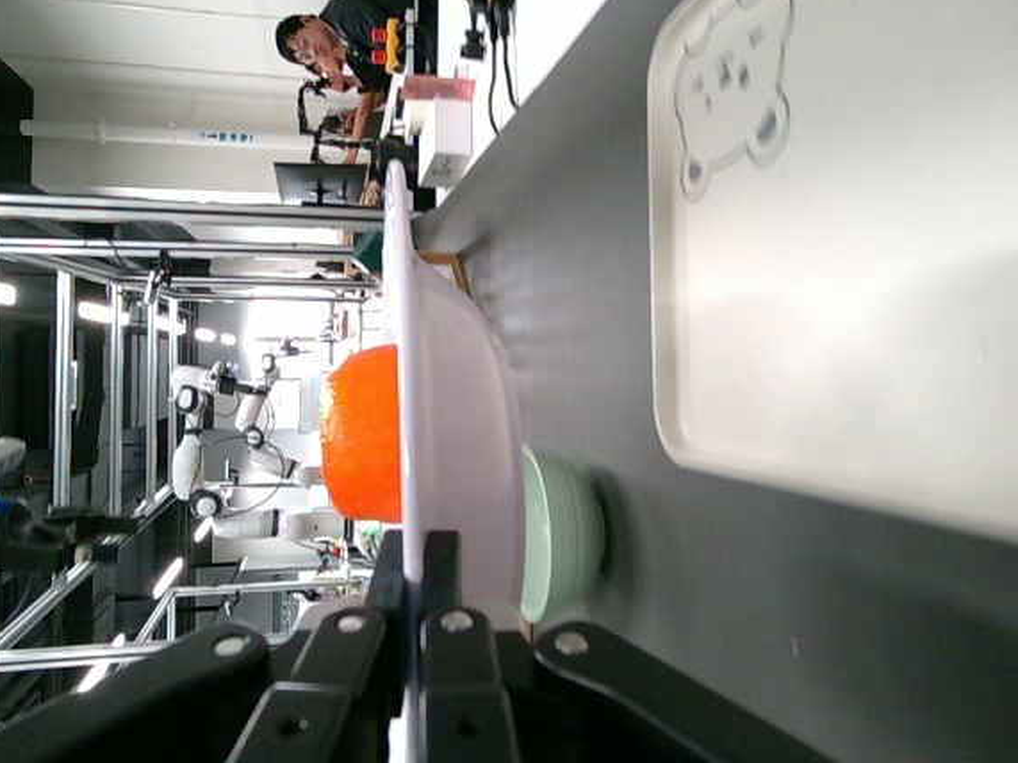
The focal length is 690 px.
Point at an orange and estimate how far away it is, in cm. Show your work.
Pixel: (362, 389)
Opposite edges: (357, 354), (361, 518)
Size in pixels = sqrt((361 - 357)**2 + (518 - 354)**2) = 164 px
True size ~ 5.5 cm
Depth = focal length * true size / size in pixels = 690 * 5.5 / 164 = 23.1 cm
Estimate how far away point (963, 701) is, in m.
0.232
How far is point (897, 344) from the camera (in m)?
0.258
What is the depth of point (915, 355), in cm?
25.0
